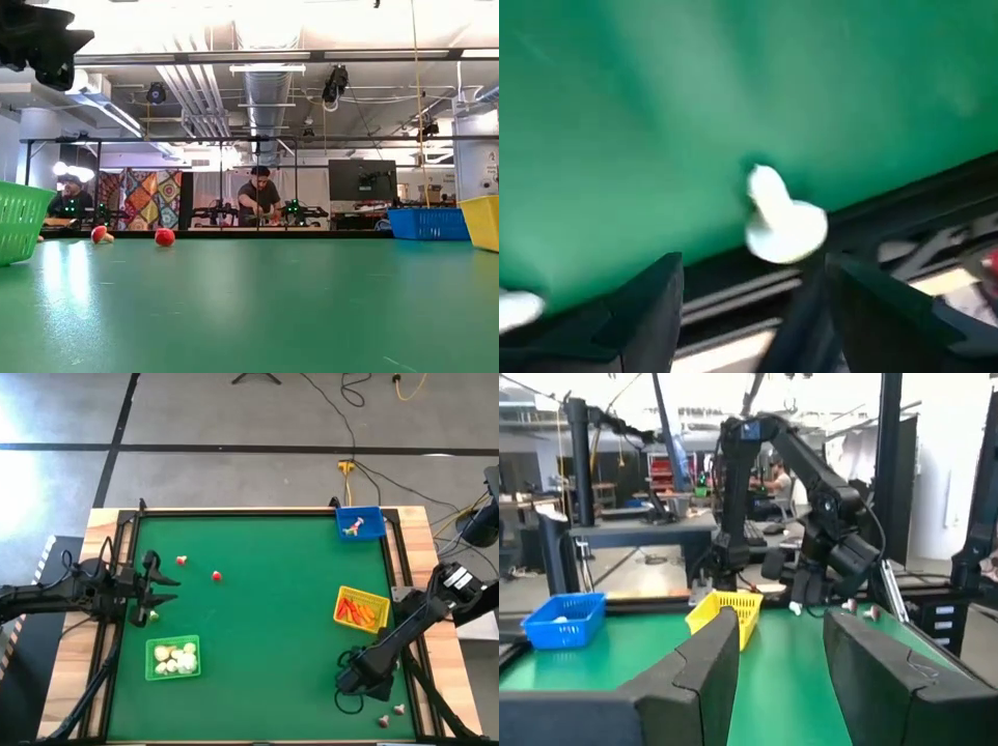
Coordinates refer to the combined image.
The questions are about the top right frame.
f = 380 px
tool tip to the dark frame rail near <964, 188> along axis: 5 cm.
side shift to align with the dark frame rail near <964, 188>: Right by 9 cm.
